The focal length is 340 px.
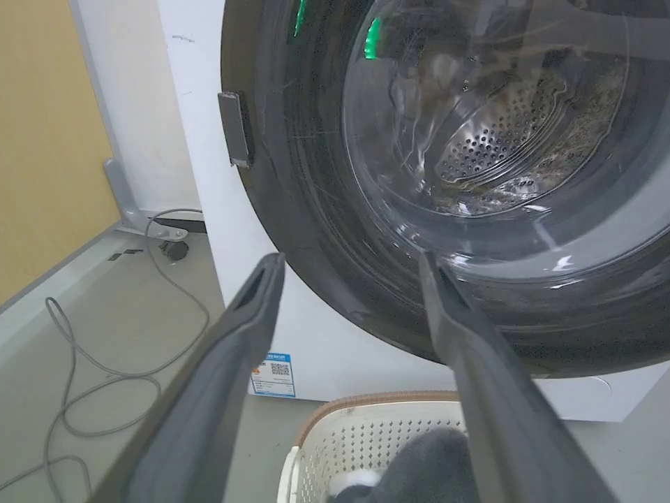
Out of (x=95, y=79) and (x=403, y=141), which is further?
(x=95, y=79)

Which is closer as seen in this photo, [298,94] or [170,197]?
[298,94]

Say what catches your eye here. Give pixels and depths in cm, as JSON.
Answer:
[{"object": "door", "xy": [306, 210], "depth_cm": 33.6}]

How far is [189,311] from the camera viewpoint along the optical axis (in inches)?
31.54

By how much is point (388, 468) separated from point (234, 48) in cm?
47.9

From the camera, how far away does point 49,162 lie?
77.0 cm

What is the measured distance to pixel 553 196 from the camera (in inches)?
13.98

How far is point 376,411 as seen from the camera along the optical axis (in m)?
0.434

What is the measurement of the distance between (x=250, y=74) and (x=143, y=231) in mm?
883

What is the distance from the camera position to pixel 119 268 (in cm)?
95.5

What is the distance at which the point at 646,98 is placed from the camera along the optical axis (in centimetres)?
27.9

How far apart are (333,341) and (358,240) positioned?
0.181m

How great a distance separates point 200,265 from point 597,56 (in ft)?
3.026

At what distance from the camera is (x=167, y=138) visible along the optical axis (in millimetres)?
927

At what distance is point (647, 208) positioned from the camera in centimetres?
32.1

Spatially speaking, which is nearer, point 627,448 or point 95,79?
point 627,448

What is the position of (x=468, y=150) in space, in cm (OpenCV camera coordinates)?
(14.1, -10.7, 35.0)

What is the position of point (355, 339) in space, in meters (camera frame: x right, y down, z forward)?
(0.027, 0.120, 0.465)
